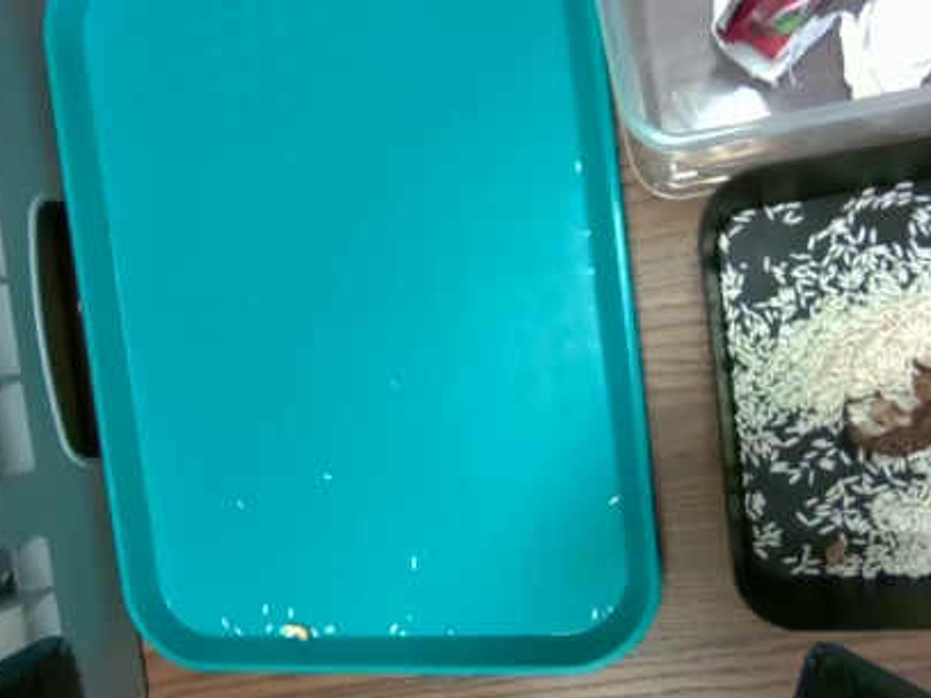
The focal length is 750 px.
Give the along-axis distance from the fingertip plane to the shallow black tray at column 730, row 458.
22.4 centimetres
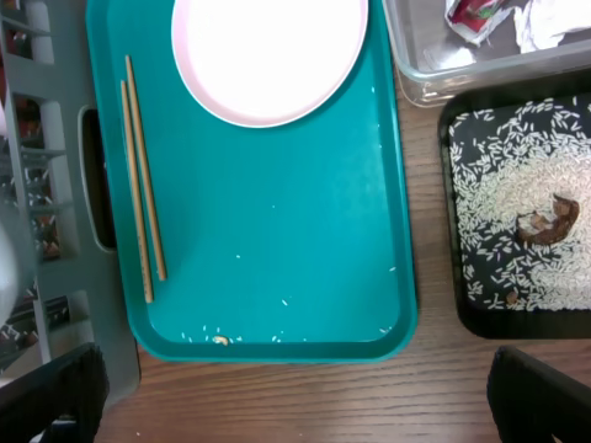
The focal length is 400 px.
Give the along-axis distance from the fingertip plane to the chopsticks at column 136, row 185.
33.0 centimetres
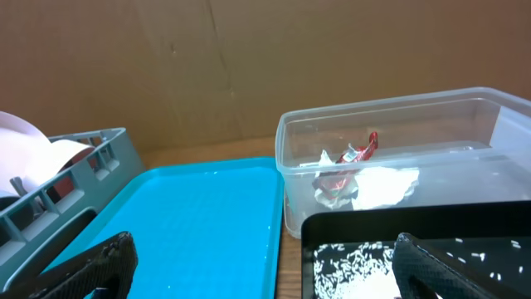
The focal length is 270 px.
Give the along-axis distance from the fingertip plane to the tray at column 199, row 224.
23.6 centimetres
